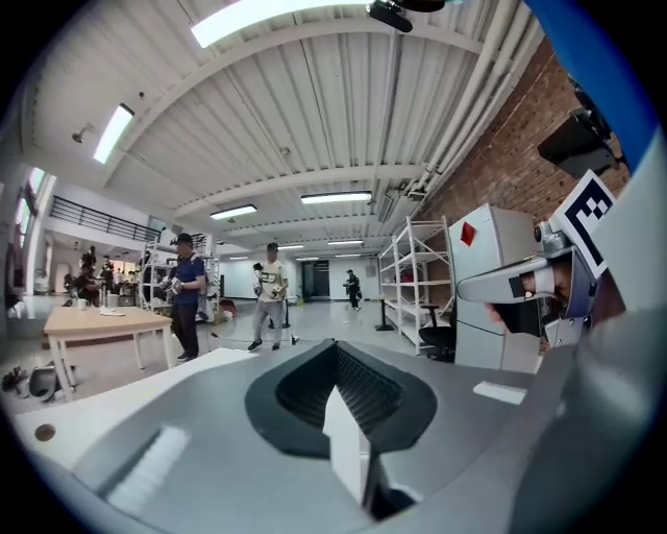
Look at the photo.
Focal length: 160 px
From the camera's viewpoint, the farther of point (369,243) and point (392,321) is point (369,243).
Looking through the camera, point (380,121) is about 1.4 m away.
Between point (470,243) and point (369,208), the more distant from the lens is point (369,208).
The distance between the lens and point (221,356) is 0.5 m.
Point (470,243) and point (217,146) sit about 3.1 m from each other.
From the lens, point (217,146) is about 1.6 m away.
